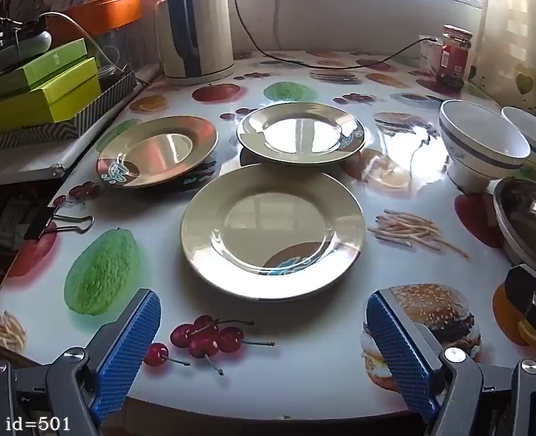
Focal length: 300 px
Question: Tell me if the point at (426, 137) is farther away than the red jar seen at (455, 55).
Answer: No.

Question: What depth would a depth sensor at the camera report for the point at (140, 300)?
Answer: The distance from the camera to the point at (140, 300) is 0.10 m.

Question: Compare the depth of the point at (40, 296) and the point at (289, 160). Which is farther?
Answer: Of the point at (40, 296) and the point at (289, 160), the one with the larger depth is the point at (289, 160).

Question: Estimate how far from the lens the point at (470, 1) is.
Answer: The camera sees the point at (470, 1) at a depth of 0.52 m.

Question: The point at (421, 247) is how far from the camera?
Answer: The estimated depth of the point at (421, 247) from the camera is 0.23 m.

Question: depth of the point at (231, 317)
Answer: The depth of the point at (231, 317) is 0.20 m.

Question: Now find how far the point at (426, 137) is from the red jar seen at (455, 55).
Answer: In the real scene, the red jar seen at (455, 55) and the point at (426, 137) are separated by 0.29 m, point to point.

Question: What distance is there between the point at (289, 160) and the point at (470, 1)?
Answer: The direct distance between the point at (289, 160) and the point at (470, 1) works out to 0.80 m.

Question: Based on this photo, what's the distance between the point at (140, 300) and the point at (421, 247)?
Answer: Measured point to point, the point at (140, 300) and the point at (421, 247) are 0.22 m apart.

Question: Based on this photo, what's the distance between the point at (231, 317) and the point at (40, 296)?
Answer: The actual distance between the point at (231, 317) and the point at (40, 296) is close to 0.18 m.

